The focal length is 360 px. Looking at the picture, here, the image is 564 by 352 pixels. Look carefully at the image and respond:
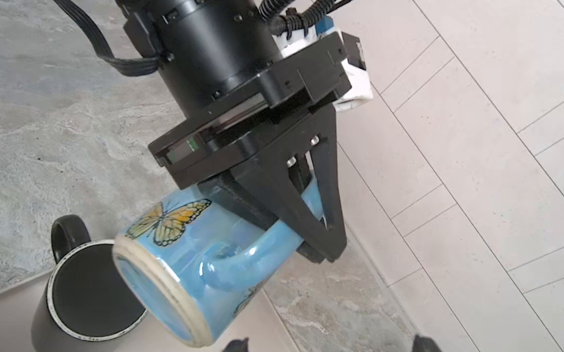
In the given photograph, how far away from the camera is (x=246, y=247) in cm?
18.5

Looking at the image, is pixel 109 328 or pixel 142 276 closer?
pixel 142 276

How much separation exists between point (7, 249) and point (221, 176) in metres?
0.323

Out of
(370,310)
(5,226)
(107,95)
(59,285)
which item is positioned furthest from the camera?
(370,310)

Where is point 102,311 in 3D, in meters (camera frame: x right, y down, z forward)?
(-0.142, 0.102, 0.320)

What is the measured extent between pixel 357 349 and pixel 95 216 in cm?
40.1

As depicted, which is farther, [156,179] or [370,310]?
[370,310]

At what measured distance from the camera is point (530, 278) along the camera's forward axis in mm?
508

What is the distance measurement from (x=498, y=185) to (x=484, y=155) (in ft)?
0.152

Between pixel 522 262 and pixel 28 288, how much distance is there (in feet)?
2.041

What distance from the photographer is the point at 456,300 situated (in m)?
0.597

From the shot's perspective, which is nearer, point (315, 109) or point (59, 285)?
point (315, 109)

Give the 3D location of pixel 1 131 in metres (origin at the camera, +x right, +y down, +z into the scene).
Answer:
(-0.309, -0.050, 0.448)

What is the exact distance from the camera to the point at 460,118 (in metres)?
0.516

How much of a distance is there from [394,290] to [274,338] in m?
0.294

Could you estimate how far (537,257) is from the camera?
19.47 inches

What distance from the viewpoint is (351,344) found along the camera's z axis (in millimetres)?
550

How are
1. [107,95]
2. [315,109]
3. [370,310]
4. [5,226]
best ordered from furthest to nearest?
[370,310]
[107,95]
[5,226]
[315,109]

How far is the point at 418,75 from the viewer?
1.777ft

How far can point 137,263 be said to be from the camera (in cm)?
19.8

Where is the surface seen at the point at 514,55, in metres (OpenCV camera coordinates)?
(0.322, -0.154, 0.445)

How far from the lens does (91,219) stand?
0.450m

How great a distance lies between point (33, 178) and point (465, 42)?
57.2 cm
